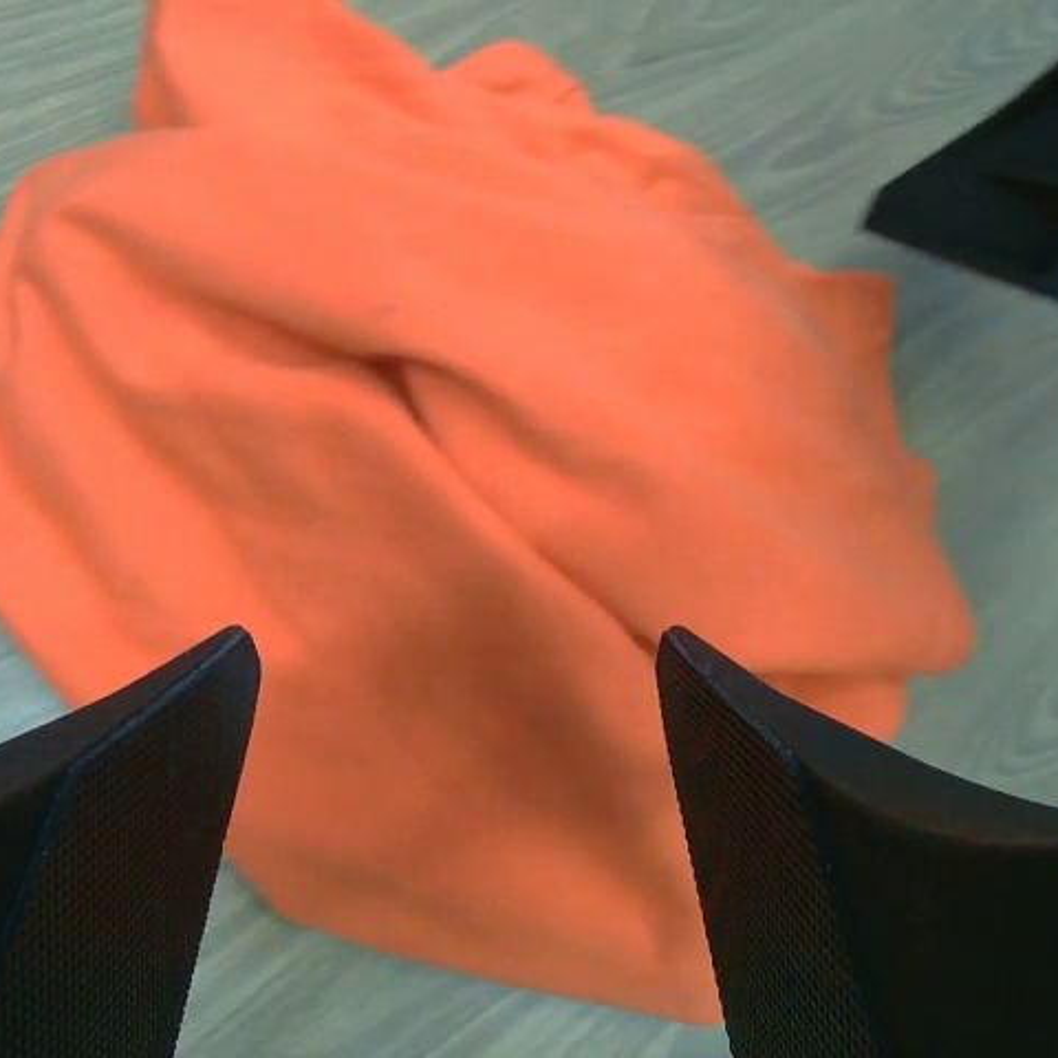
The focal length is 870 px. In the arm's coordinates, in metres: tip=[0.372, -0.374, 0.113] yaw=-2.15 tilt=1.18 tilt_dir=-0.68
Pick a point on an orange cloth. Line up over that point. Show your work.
Orange cloth: pixel (386, 362)
Spot straight below the gripper: (402, 688)
Gap right in the image ≈ -0.010 m
Gap up in the image ≈ 0.066 m
Image right, in the arm's axes = (cos(yaw), sin(yaw)) = (cos(-2.15), sin(-2.15)) = (-0.547, -0.837)
Image up, in the arm's axes = (-sin(yaw), cos(yaw)) = (0.837, -0.547)
Move = gap right · image right + gap up · image up = -0.010 · (-0.547, -0.837) + 0.066 · (0.837, -0.547) = (0.061, -0.028) m
Goal = tip + move = (0.372, -0.374) + (0.061, -0.028) = (0.433, -0.402) m
Length of the move = √(0.061² + (-0.028)²) = 0.067 m
Lined up already (within 0.02 m)? 0.067 ≥ 0.02, so no
